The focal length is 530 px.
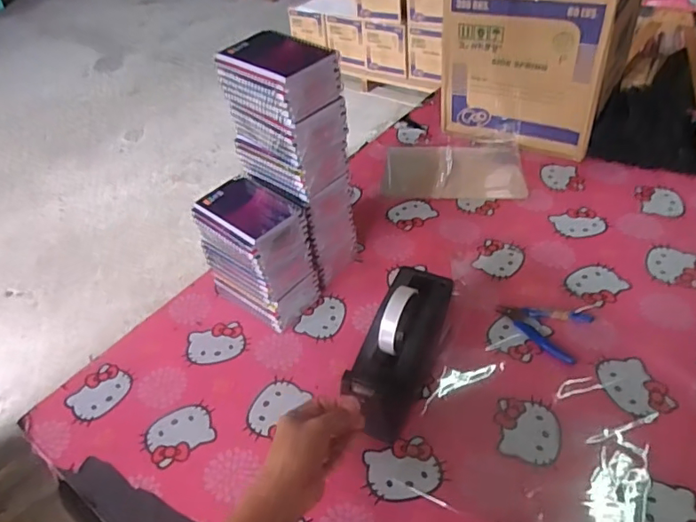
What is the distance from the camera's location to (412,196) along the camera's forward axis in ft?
3.25

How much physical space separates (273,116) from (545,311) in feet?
1.49

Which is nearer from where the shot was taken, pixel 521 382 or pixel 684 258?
pixel 521 382

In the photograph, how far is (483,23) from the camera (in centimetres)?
95.6

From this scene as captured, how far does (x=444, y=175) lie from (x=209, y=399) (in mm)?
604

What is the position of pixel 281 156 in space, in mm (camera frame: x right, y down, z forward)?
(-85, -134, 676)

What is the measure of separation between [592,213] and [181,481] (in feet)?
2.47

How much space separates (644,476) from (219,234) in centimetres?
57.5

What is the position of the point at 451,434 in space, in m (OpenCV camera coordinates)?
(0.122, 0.205, 0.622)

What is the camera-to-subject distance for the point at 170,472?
0.62 m

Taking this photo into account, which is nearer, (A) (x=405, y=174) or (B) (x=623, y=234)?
(B) (x=623, y=234)

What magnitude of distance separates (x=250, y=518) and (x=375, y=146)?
0.84m

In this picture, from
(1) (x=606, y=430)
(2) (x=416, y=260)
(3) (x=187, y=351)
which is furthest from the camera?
(2) (x=416, y=260)

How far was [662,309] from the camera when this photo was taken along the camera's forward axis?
0.74 meters

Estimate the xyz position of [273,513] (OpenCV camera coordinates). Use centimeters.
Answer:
(-6.4, 21.7, 45.1)

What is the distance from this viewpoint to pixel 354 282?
0.83 m

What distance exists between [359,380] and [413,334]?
95mm

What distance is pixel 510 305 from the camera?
2.491 feet

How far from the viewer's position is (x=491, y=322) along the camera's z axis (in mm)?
741

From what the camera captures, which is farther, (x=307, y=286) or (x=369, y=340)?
(x=307, y=286)

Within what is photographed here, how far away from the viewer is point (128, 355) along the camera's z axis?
2.500ft

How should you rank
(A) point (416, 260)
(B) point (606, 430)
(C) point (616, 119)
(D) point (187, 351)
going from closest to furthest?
(B) point (606, 430) → (D) point (187, 351) → (A) point (416, 260) → (C) point (616, 119)

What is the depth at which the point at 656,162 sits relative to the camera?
96.1 centimetres
